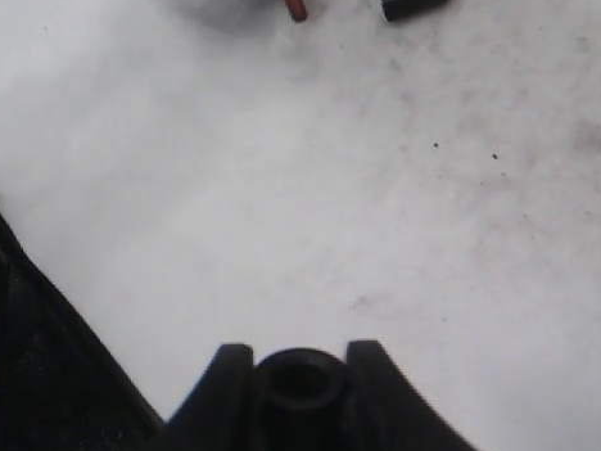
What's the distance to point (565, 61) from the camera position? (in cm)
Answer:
It's 29.9 centimeters away.
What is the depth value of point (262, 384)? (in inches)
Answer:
Its depth is about 4.2 inches.
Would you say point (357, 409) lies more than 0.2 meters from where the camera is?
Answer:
No
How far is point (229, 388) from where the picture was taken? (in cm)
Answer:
The camera is 9.7 centimeters from point (229, 388).
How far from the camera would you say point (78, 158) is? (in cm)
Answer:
Roughly 40.8 centimeters.
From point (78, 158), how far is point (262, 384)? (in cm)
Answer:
Estimated: 33.8 centimeters.
